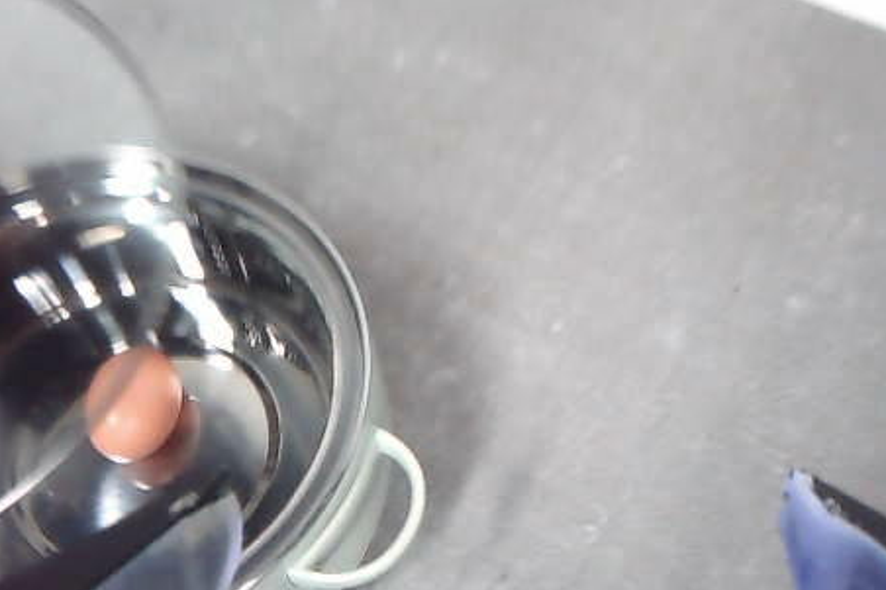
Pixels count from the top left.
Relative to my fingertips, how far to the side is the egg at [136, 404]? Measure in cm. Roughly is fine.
left by 18 centimetres
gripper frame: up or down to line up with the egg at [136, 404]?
down
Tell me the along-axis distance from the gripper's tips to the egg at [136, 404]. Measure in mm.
263 millimetres
